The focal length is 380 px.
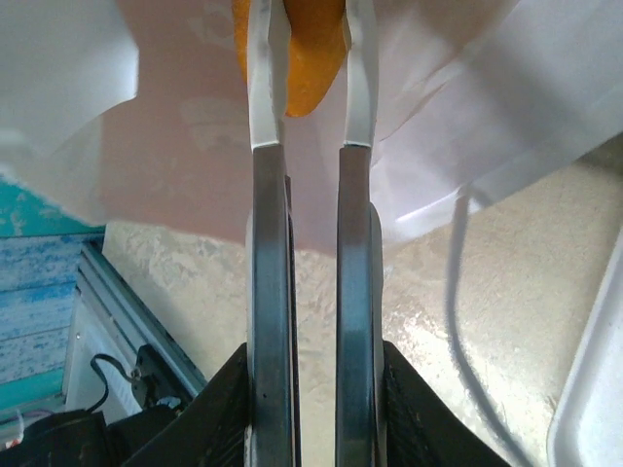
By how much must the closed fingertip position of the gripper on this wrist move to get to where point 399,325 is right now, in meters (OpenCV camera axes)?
(0.049, 0.022, 0.124)

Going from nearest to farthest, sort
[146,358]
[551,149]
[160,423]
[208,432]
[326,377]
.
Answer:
1. [208,432]
2. [551,149]
3. [326,377]
4. [160,423]
5. [146,358]

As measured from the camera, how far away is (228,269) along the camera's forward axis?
32.3 cm

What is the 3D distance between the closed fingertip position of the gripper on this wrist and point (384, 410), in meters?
0.025

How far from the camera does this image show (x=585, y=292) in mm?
161

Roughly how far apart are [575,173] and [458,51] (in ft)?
0.269

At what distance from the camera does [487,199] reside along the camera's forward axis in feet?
0.609

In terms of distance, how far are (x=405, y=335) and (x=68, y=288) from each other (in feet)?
1.766

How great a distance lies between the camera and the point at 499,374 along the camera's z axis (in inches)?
7.27

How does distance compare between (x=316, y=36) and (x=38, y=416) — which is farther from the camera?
(x=38, y=416)

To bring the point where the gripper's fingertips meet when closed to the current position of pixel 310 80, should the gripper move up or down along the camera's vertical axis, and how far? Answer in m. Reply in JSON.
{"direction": "up", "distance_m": 0.088}

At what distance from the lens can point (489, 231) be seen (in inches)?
7.31

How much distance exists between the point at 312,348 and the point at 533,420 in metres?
0.135

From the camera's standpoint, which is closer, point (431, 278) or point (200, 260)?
point (431, 278)

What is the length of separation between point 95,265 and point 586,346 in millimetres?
544

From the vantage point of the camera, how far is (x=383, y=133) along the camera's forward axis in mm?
221

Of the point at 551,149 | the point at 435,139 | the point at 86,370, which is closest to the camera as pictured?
the point at 551,149

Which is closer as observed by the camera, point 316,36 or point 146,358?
point 316,36

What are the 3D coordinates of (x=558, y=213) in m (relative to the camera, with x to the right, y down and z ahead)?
(0.108, -0.008, 0.166)

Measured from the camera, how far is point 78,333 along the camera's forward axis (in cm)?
56.4

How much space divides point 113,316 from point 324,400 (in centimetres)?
34.4

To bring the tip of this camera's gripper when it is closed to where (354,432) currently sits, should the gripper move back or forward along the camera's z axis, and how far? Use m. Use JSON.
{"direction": "back", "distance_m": 0.040}

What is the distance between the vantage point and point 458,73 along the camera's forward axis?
0.630ft

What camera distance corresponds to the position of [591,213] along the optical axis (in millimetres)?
158

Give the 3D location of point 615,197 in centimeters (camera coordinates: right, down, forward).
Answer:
(12.3, -1.4, 15.3)

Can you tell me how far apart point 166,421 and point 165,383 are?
1.75 inches

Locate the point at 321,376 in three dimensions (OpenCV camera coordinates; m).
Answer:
(0.007, 0.099, 0.260)
